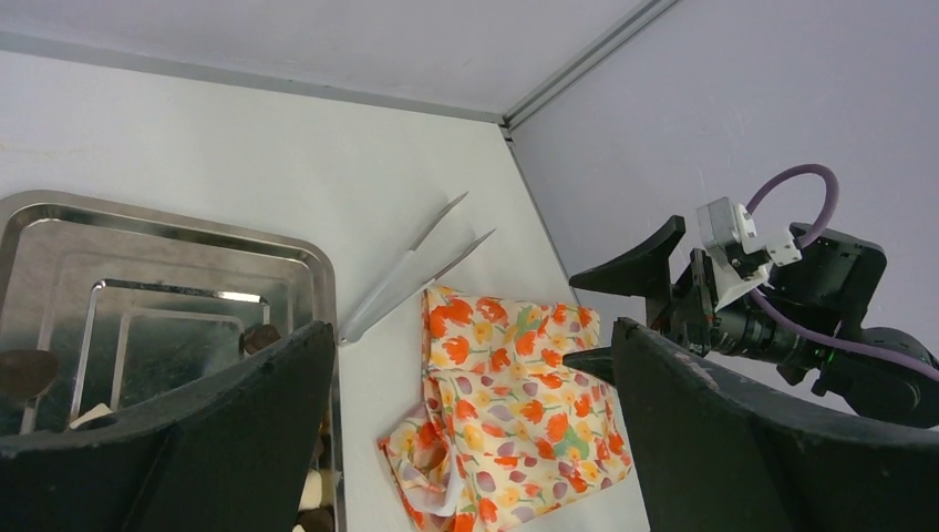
am i left of the tray at (135, 283)
No
Teleop check — nudging the hand 2 in forward, would it still be short of the tray at (135, 283)?
Yes
